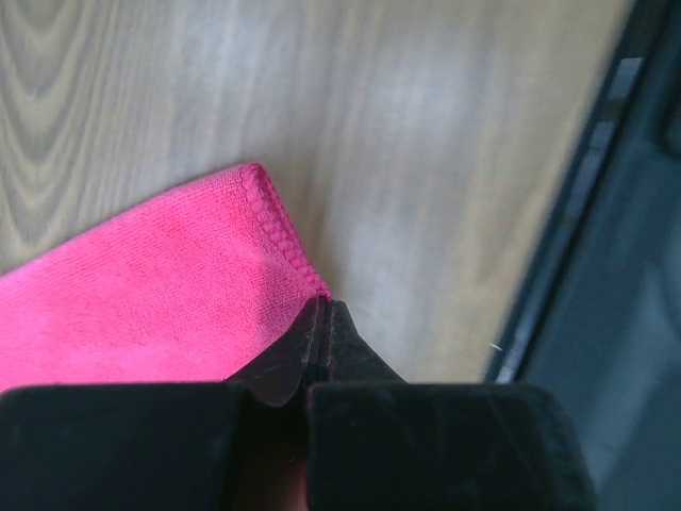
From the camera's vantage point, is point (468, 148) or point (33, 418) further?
point (468, 148)

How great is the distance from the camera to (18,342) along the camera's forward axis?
157 mm

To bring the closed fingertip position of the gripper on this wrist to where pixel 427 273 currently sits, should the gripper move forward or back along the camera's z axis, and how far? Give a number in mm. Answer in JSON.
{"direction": "forward", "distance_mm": 19}

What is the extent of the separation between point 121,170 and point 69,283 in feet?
0.150

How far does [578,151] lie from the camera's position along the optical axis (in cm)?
16.0

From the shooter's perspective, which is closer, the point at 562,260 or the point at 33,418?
the point at 33,418

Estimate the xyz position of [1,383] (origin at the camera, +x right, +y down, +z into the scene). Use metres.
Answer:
(-0.136, 0.048, 0.163)

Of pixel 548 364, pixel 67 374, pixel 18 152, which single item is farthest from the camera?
pixel 548 364

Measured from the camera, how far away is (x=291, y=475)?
6.3 centimetres

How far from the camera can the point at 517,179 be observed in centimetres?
16.0

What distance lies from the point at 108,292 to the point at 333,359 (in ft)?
0.343

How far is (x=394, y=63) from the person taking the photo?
14.3 cm

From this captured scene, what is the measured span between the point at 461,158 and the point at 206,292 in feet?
0.352

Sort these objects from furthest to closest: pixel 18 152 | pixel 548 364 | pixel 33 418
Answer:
pixel 548 364
pixel 18 152
pixel 33 418

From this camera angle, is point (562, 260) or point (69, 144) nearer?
point (69, 144)

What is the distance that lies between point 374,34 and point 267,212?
7.0 cm

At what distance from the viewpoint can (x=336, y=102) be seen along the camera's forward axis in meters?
0.145

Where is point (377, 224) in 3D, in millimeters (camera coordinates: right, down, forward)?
(13, -14, 160)

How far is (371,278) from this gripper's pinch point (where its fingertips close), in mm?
26

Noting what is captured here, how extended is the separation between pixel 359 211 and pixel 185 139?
6.6 centimetres

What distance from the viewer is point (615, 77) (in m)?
0.153

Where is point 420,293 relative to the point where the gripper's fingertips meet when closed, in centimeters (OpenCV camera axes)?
(3.8, -0.3, 2.1)

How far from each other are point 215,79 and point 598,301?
0.178m

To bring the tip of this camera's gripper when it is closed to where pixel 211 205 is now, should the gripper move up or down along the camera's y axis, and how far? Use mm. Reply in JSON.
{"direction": "up", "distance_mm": 35}

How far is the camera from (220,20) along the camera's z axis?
0.438ft

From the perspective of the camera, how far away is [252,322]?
0.160 meters

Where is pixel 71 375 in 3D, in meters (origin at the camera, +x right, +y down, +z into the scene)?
(-0.108, 0.045, 0.163)
